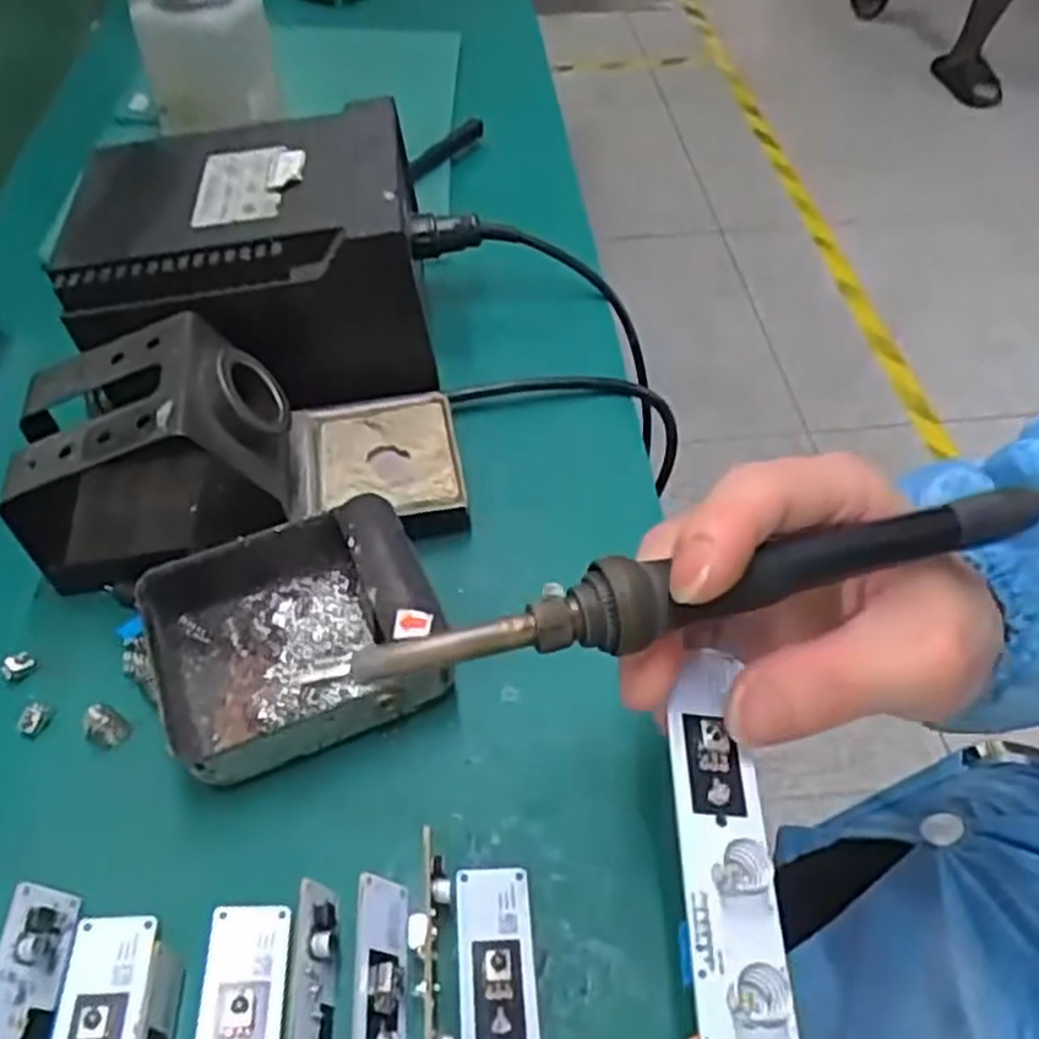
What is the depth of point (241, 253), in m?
0.336
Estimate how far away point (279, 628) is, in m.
0.273
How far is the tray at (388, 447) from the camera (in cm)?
35.6
